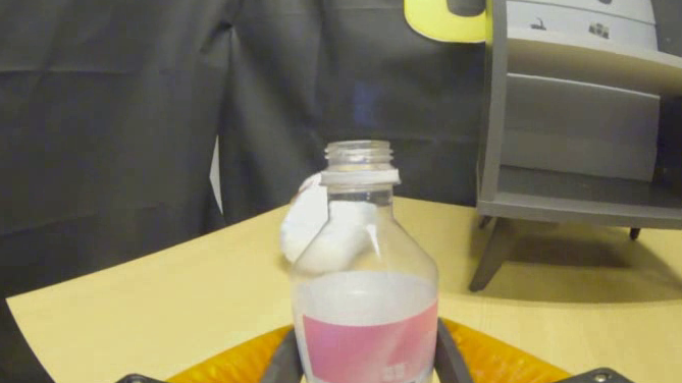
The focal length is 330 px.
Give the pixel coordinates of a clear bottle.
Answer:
(365, 323)

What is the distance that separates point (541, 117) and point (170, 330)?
25.49 inches

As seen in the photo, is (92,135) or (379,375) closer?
(379,375)

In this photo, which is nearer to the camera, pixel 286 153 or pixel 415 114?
pixel 415 114

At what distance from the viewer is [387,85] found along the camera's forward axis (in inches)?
30.55

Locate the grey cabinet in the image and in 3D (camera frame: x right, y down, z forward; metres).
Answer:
(595,58), at (0.300, -0.172, 0.266)

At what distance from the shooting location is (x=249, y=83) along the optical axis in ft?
3.07

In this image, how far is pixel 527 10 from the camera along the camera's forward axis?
464 mm

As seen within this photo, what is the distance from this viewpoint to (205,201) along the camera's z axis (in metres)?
0.97

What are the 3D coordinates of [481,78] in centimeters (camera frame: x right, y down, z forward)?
(33.2, -30.0, 67.8)

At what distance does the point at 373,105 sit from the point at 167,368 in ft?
2.51

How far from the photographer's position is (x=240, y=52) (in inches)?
36.10

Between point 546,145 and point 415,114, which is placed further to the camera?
point 415,114

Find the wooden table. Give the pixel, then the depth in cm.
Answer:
(147, 303), 31.2 cm

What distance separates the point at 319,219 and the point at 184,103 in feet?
2.22

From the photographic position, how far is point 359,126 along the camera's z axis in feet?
2.75

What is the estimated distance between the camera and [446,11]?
2.178ft

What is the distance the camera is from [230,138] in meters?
1.00

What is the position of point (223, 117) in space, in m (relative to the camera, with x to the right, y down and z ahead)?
(-0.386, -0.264, 0.988)

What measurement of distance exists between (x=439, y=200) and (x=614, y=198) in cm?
49.0
